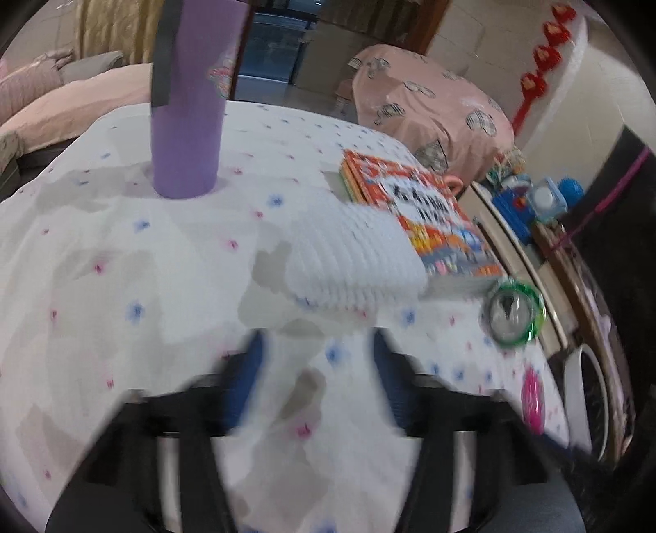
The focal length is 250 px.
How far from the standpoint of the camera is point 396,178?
10.32 inches

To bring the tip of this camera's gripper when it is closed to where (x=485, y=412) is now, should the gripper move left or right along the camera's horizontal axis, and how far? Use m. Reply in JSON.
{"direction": "right", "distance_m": 0.053}

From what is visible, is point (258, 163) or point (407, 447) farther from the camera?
point (258, 163)

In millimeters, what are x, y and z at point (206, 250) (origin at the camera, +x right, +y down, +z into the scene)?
(-77, -13, 165)

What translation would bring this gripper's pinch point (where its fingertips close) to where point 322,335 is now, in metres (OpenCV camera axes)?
(0.004, 0.006, 0.024)

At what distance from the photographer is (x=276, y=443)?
0.107 meters

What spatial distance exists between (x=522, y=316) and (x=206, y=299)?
27.1cm

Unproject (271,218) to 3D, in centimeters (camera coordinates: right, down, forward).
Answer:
(-3.7, -4.2, 20.4)

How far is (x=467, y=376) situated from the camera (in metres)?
0.166

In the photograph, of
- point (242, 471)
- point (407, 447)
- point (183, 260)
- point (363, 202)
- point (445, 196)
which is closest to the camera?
point (242, 471)

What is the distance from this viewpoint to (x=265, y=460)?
3.91 inches

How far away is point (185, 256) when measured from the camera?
15.7 centimetres

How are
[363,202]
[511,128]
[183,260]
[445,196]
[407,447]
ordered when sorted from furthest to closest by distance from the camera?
1. [511,128]
2. [445,196]
3. [363,202]
4. [183,260]
5. [407,447]

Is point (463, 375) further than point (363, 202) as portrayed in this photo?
No

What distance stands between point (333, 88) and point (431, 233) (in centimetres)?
326.8

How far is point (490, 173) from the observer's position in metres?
1.095

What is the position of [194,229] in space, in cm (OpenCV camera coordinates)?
(-9.1, -3.0, 17.2)

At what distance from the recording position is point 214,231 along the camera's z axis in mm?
177

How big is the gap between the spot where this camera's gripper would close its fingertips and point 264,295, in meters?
0.047

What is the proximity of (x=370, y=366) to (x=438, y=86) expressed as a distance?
170.0 cm

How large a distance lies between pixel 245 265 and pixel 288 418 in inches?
4.03

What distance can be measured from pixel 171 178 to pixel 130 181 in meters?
0.060

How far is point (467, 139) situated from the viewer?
1.039 meters

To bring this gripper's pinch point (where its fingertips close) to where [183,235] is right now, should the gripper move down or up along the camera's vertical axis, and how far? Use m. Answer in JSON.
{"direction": "up", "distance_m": 0.060}

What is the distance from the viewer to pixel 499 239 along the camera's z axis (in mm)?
955

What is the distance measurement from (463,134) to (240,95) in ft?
7.474
